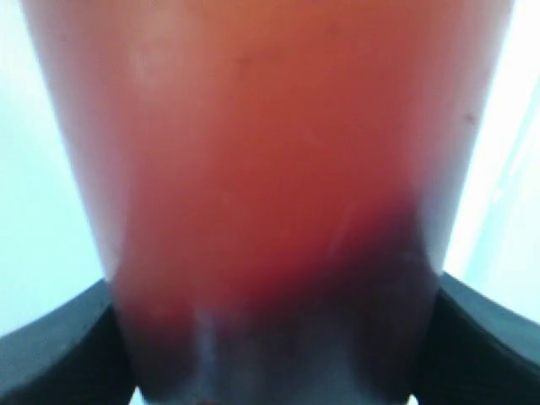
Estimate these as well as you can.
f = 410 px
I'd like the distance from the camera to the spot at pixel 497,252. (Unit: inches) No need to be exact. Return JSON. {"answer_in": 13}
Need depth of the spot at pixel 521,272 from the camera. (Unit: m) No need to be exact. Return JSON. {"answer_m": 0.32}
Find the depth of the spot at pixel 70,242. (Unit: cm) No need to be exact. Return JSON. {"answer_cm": 36}
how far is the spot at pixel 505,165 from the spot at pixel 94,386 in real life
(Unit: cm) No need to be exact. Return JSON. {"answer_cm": 36}
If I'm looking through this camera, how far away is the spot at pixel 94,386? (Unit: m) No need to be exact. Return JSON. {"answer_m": 0.08}
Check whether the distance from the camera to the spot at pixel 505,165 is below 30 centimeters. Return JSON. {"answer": false}
